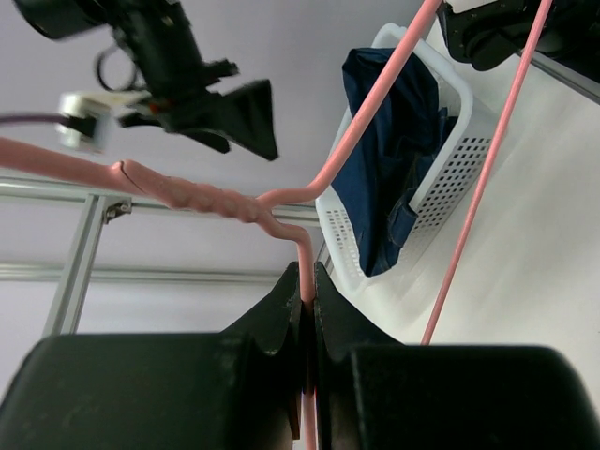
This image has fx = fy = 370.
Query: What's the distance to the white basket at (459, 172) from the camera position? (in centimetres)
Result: ~44 centimetres.
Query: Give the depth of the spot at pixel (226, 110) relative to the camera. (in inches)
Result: ~12 inches.
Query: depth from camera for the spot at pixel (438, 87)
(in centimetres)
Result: ~53 centimetres.
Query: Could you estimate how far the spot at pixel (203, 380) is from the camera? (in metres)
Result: ~0.03 metres.
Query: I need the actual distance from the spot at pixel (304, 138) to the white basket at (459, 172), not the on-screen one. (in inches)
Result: ~14 inches.
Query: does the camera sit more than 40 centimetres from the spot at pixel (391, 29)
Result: Yes.
